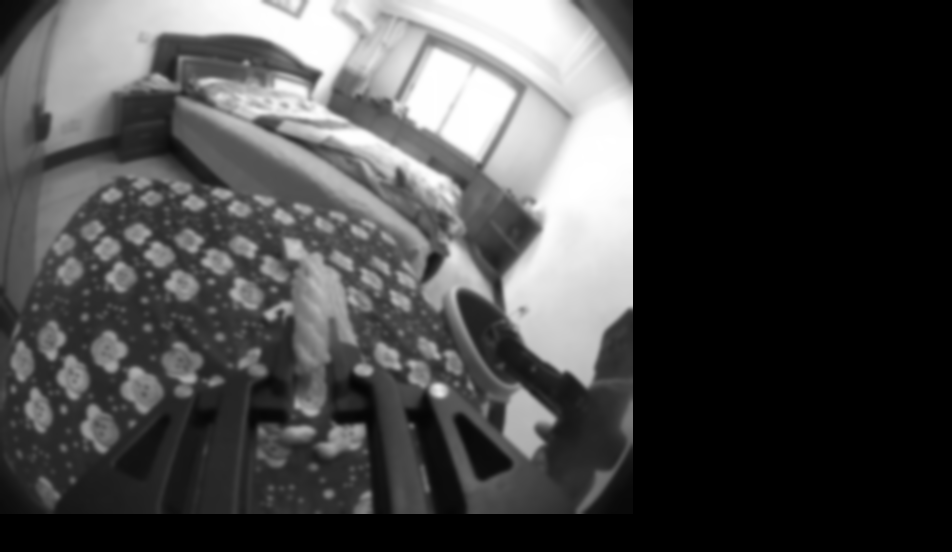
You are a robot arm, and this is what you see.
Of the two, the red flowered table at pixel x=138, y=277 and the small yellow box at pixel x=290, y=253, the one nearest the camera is the red flowered table.
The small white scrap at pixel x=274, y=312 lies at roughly 10 inches from the camera.
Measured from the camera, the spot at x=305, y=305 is 4 inches away.
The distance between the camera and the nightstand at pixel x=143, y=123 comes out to 46 inches.
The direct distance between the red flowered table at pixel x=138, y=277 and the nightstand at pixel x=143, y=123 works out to 67 inches.
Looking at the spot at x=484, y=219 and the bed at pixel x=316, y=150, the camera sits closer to the bed at pixel x=316, y=150.
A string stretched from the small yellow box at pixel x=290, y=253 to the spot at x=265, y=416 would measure 10 inches.
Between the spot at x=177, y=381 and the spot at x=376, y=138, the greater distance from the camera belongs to the spot at x=376, y=138.
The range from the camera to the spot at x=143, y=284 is 8 inches.
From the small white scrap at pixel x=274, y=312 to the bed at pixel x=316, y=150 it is 41 inches.
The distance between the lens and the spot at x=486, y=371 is 10 inches.
